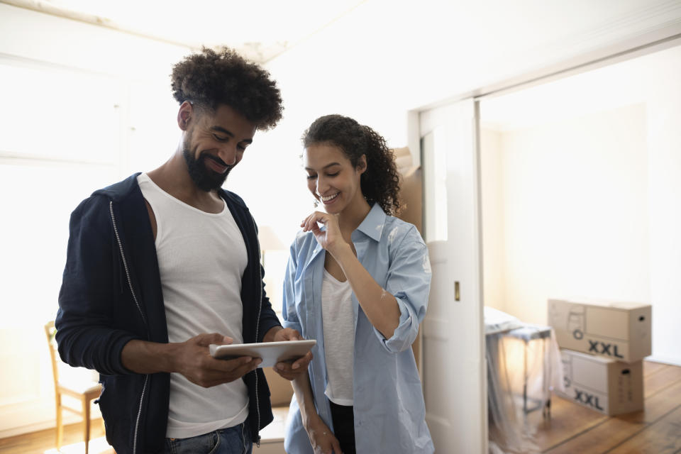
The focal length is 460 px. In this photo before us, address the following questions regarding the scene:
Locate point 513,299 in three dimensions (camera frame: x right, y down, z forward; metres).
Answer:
(2.41, 1.01, 6.46)

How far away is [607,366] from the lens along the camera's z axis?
354 cm

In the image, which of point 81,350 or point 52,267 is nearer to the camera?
point 81,350

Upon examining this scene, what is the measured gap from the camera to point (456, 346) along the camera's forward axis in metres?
2.57

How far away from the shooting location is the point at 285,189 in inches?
158

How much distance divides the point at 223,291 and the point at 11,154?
10.5ft

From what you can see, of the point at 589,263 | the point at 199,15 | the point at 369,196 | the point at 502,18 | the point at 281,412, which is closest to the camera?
the point at 369,196

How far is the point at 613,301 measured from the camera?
3934 mm

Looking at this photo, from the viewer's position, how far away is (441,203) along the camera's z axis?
2689 mm

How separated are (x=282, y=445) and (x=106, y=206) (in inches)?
74.8

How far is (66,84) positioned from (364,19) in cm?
236

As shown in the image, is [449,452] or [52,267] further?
[52,267]

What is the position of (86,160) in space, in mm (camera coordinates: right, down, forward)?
(-2015, -527, 3680)

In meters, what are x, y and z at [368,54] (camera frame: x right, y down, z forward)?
(0.18, -1.13, 3.05)

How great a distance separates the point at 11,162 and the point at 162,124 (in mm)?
1149

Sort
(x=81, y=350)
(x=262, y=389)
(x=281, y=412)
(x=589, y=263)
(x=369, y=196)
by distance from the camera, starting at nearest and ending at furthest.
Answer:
(x=81, y=350), (x=262, y=389), (x=369, y=196), (x=281, y=412), (x=589, y=263)

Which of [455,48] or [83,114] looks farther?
[83,114]

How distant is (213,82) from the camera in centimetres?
114

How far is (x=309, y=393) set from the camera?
1.35 m

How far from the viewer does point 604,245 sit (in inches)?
217

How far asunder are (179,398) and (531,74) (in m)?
2.01

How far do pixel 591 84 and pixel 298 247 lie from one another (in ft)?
14.5

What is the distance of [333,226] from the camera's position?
4.22 ft
